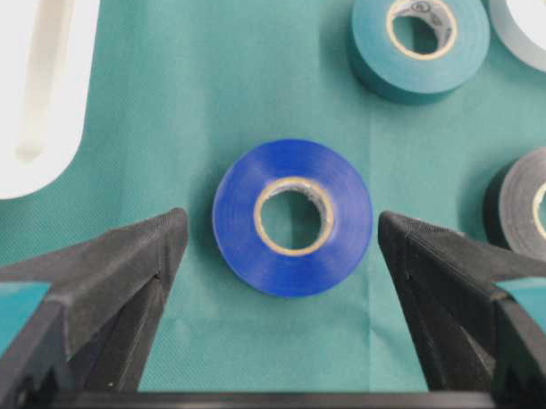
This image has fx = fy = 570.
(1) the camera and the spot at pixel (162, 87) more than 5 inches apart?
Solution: Yes
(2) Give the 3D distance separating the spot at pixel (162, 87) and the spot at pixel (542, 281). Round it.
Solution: 9 inches
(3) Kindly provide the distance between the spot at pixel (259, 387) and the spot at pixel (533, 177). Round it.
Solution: 6 inches
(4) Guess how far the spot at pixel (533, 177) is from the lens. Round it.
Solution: 11 inches
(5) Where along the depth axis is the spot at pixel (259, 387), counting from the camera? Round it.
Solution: 10 inches
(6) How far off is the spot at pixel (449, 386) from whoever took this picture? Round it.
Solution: 5 inches
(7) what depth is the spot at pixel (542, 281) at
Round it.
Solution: 4 inches
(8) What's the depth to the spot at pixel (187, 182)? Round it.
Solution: 11 inches
